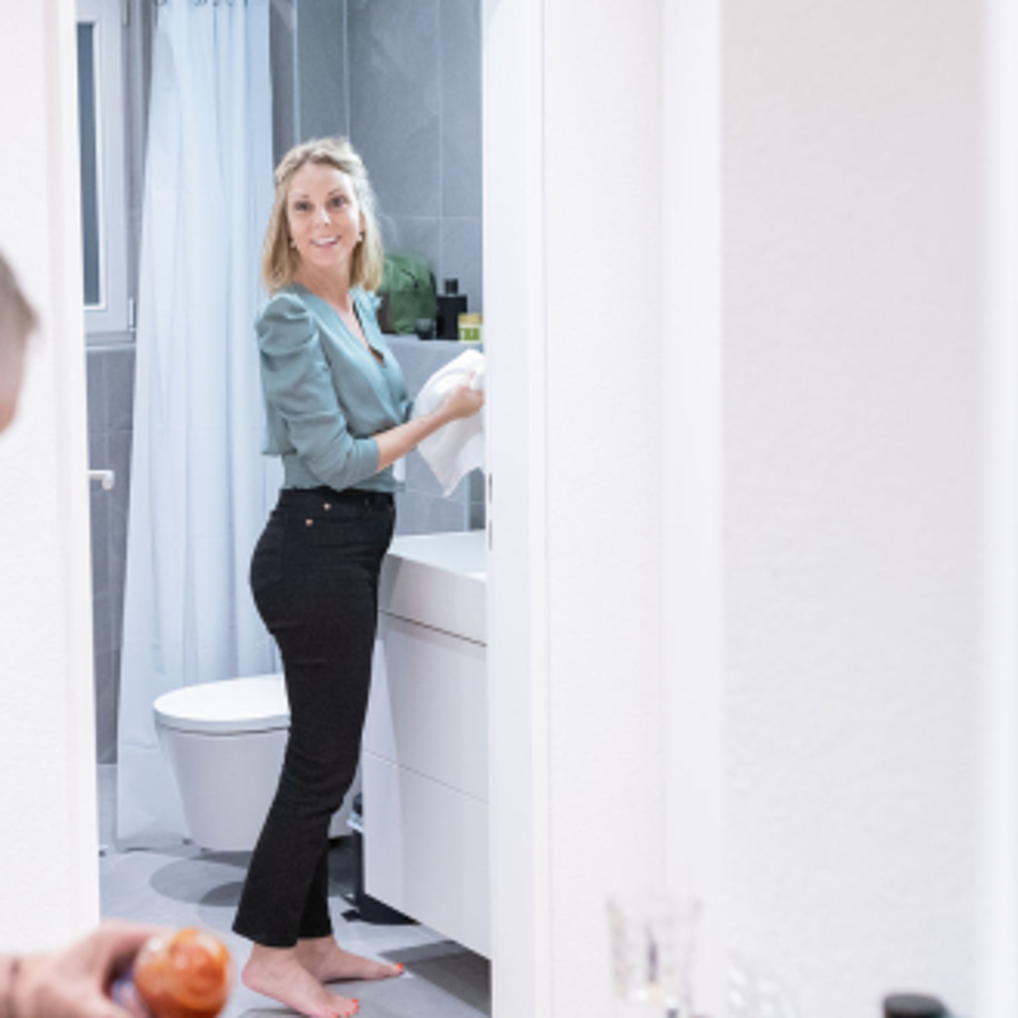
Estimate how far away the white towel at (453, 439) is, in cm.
400.8
